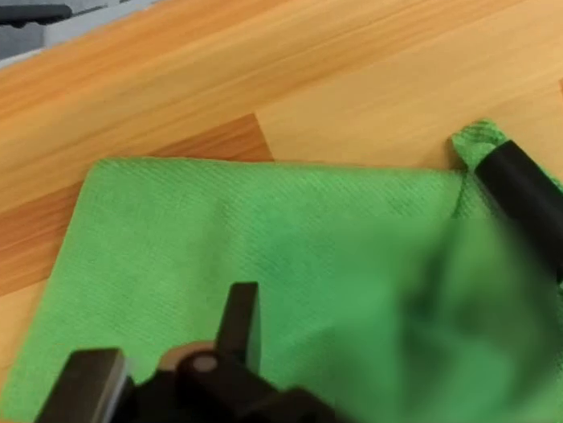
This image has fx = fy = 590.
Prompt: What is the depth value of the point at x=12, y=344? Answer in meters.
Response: 0.257 m

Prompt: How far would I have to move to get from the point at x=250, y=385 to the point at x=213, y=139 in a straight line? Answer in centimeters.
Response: 13.7 cm

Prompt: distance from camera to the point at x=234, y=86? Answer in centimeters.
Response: 22.1 cm

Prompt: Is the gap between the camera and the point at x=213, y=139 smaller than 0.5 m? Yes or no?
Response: yes

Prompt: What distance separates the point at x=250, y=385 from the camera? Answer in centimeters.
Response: 10.5 cm

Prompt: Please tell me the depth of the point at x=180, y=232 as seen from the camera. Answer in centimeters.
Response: 22.6 cm

